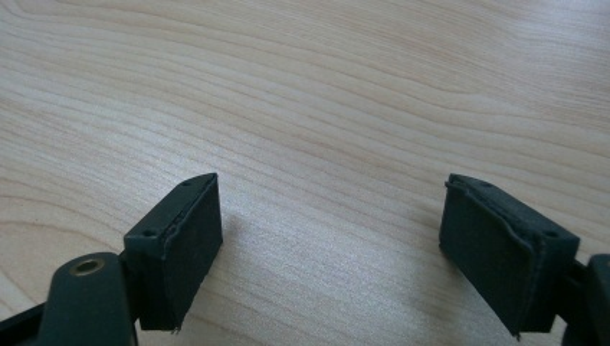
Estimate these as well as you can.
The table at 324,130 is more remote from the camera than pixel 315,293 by 2.9 cm.
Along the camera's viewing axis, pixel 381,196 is 11.1 cm out.
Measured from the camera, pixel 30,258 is 9.8 cm away.
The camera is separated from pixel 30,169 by 11.4 cm.
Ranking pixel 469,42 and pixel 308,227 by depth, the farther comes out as pixel 469,42.
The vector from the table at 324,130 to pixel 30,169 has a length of 11.0 cm.
